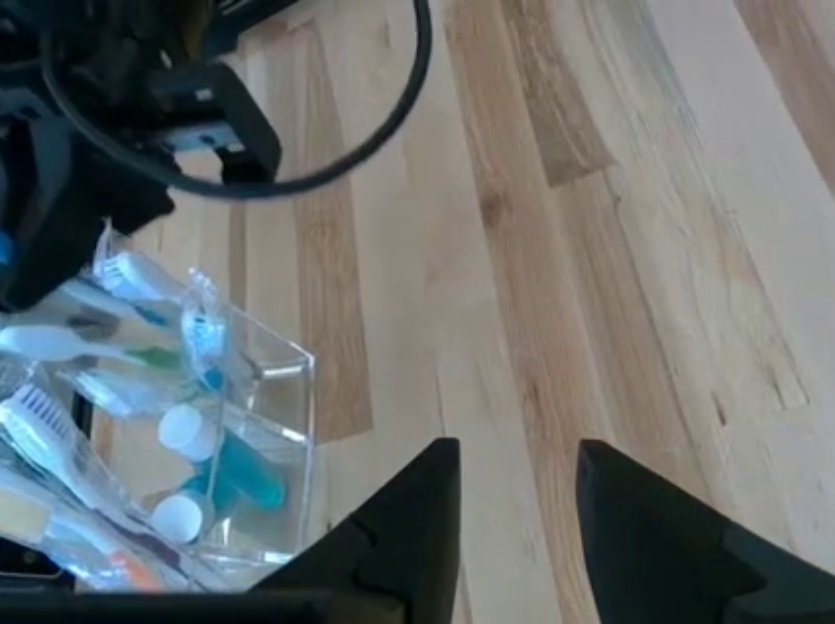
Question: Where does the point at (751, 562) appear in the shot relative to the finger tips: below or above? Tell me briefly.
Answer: The point at (751, 562) appears below the finger tips in the shot.

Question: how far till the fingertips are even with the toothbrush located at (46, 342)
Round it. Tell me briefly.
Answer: 13 cm or so.

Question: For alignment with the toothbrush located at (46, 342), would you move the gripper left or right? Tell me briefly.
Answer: Left.

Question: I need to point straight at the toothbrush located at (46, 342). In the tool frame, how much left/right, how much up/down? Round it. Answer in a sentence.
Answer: It's 16 cm to the left and 2 cm down in the gripper's frame.

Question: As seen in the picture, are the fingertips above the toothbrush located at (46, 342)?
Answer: No.

